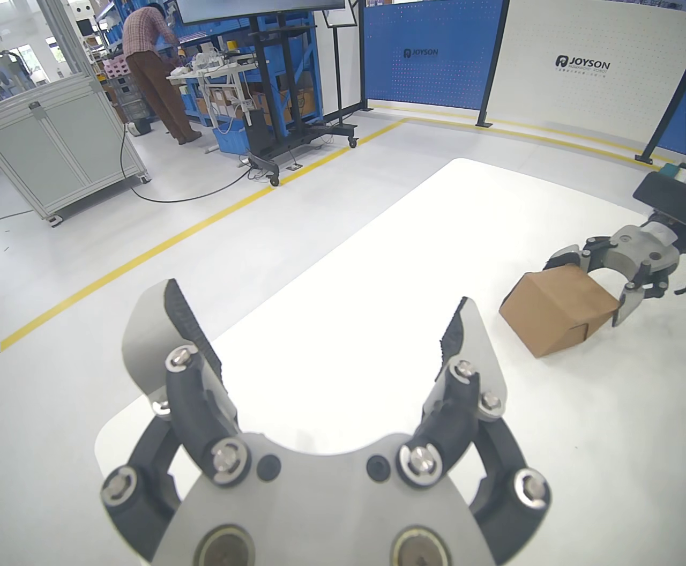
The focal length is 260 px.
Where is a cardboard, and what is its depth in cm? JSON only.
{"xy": [553, 309], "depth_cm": 28.5}
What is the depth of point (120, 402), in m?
0.951
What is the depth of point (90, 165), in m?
2.125
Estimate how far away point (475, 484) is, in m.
0.239
